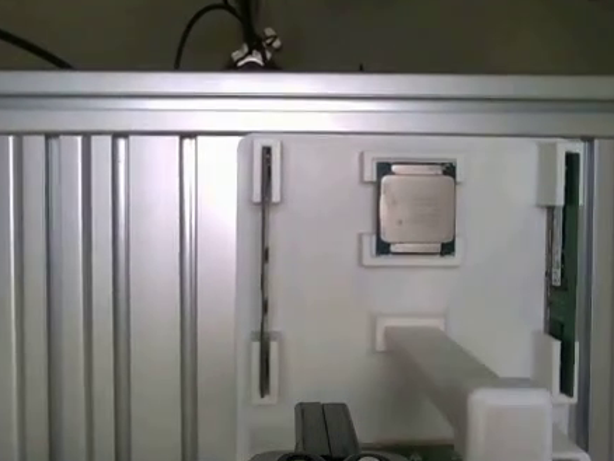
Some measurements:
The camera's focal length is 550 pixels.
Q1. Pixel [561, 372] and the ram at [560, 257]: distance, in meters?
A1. 0.064 m.

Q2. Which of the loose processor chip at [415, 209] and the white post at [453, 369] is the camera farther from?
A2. The loose processor chip.

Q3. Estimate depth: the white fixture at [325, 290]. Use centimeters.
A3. 32.1 cm.

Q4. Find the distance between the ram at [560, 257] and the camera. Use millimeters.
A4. 314 mm.

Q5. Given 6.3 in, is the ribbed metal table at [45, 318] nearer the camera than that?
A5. No.

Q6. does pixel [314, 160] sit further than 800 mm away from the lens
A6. No.

